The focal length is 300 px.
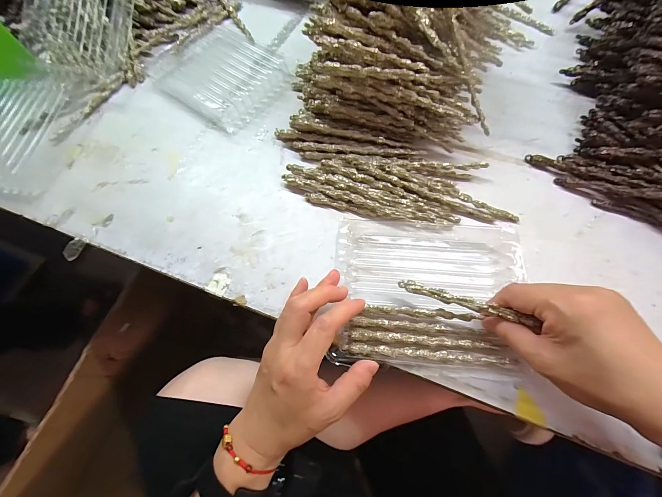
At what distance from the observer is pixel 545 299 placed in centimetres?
21.5

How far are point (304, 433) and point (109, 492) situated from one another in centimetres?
65.2

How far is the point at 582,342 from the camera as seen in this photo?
0.20 m

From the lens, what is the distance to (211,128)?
404mm

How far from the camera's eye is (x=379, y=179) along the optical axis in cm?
33.8

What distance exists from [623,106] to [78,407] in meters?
0.89

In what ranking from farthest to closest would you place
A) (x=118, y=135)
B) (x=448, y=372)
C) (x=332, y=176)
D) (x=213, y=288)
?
1. (x=118, y=135)
2. (x=332, y=176)
3. (x=213, y=288)
4. (x=448, y=372)

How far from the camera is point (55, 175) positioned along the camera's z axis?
1.227ft

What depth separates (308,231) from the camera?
13.15 inches

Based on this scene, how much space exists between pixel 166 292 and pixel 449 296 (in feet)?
1.81

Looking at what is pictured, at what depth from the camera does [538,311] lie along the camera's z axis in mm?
222

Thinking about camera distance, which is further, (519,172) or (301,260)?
(519,172)

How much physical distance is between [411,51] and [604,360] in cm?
31.2

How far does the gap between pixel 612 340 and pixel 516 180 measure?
21.6cm

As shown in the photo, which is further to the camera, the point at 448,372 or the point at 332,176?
the point at 332,176

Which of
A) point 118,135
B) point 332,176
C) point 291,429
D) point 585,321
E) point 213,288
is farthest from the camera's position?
point 118,135

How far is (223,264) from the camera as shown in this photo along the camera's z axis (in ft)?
1.06

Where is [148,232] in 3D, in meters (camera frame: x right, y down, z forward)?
(-0.212, -0.019, 0.343)

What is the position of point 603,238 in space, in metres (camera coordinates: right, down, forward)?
(0.291, -0.010, 0.317)

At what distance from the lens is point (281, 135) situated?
0.39 meters

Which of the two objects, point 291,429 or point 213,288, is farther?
point 213,288

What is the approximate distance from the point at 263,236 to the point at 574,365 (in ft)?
0.95

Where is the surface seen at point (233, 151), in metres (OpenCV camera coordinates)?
(-0.126, -0.126, 0.384)
